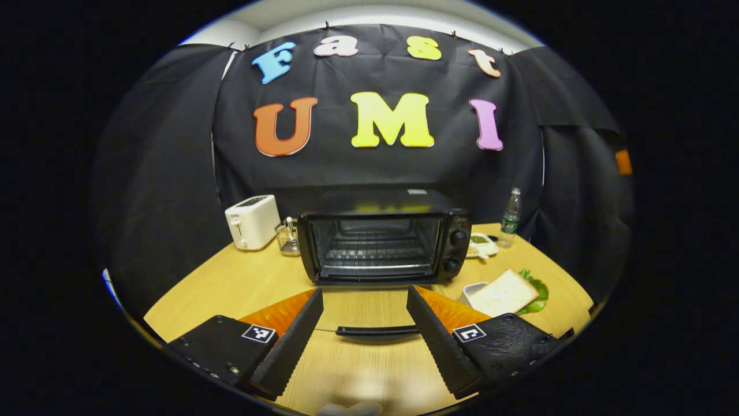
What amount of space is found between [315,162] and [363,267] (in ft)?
1.646

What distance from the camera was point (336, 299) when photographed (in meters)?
0.343

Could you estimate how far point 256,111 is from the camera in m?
0.604

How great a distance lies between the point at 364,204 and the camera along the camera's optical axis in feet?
1.225

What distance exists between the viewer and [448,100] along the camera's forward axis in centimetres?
60.6

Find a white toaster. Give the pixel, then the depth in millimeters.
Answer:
[252,221], 486 millimeters

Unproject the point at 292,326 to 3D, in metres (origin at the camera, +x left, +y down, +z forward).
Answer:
(0.043, 0.074, 0.080)

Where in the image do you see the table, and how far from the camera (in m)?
(242,283), 0.356 m

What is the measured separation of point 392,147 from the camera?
668 mm

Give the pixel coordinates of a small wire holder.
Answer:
(287, 237)

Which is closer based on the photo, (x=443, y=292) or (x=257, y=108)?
(x=443, y=292)

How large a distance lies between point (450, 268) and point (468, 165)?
559mm

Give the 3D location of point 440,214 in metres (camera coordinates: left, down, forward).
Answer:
(-0.130, 0.003, 0.311)

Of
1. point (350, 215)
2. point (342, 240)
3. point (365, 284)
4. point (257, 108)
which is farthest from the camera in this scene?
point (257, 108)

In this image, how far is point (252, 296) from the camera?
0.321 m

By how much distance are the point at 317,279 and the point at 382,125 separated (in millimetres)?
648

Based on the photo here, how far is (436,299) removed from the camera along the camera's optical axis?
4.48 inches

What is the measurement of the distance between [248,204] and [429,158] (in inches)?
27.49

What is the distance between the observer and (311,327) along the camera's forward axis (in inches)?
4.06

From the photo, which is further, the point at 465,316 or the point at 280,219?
the point at 280,219
